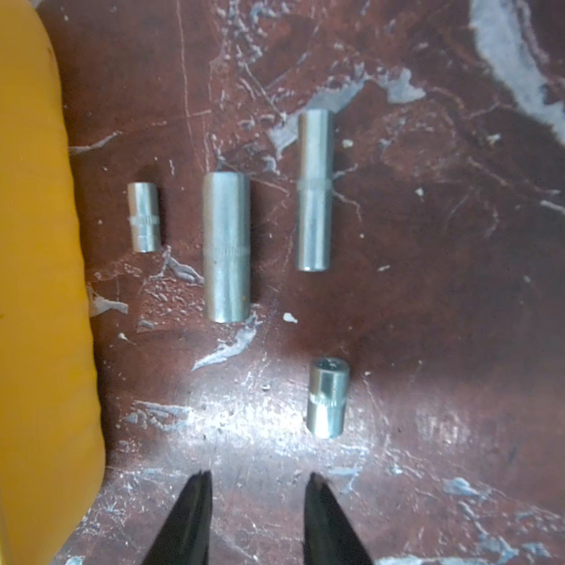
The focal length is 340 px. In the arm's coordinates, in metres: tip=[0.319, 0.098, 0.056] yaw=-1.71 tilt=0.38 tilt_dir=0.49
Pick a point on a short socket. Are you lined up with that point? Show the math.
Short socket: pixel (327, 369)
Going straight down, the gripper lands at: (282, 412)
Offset right in the image ≈ 0.017 m
Offset up in the image ≈ 0.023 m
Image right, in the arm's axes = (cos(yaw), sin(yaw)) = (cos(-1.71), sin(-1.71)) = (-0.139, -0.990)
Image up, in the arm's axes = (-sin(yaw), cos(yaw)) = (0.990, -0.139)
Move = offset right × image right + offset up × image up = 0.017 × (-0.139, -0.990) + 0.023 × (0.990, -0.139) = (0.020, -0.020) m
Goal = tip + move = (0.319, 0.098) + (0.020, -0.020) = (0.339, 0.078) m
Distance to move = √(0.020² + (-0.020)²) = 0.028 m
Lined up (within 0.02 m)? 0.028 ≥ 0.02, so no
